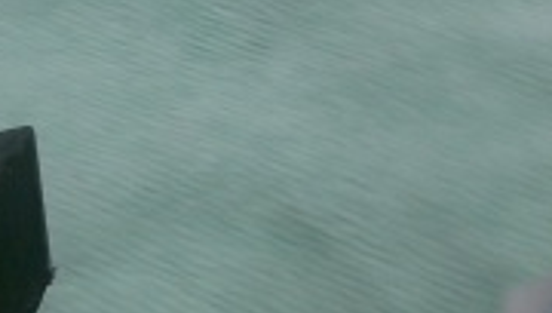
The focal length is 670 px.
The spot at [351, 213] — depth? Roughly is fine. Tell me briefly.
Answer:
Relative to the camera, the spot at [351, 213] sits at a depth of 15cm.
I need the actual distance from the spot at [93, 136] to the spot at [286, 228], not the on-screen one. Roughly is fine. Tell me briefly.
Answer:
The vector from the spot at [93, 136] to the spot at [286, 228] has a length of 5cm.
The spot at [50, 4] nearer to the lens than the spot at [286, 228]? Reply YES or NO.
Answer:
NO.
